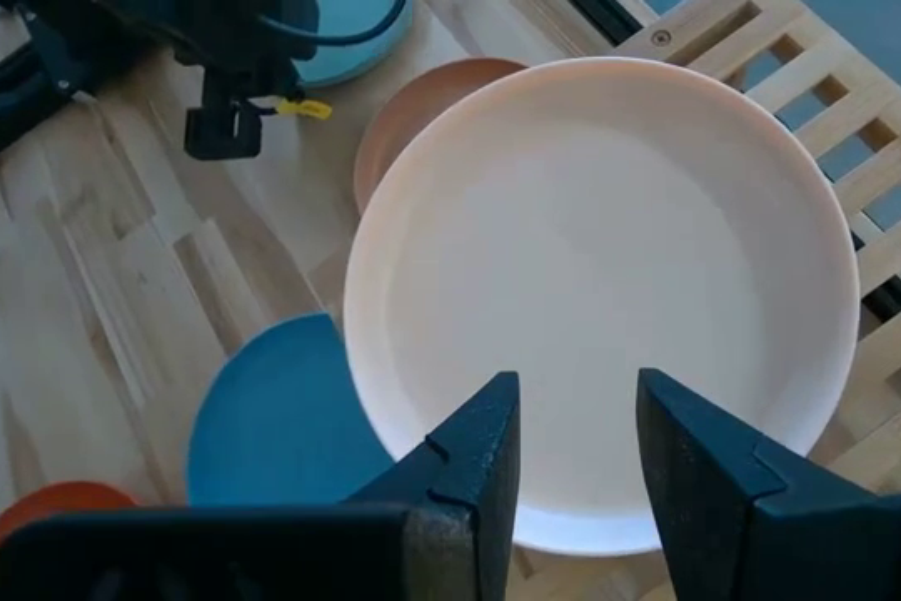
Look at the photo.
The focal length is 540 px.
**Question:** How far is it, along the gripper's heading, from the fingertips to the orange plate near (x=436, y=90), in meters?
**Answer:** About 0.392 m.

**Question:** how far sideways is the orange plate near (x=436, y=90) from the tool tip
[meters]
**Answer:** Left by 0.090 m.

**Question:** In the wrist-mounted camera's frame, is an up or a down shift needed to point at the orange plate near (x=436, y=90)?
**Answer:** Up.

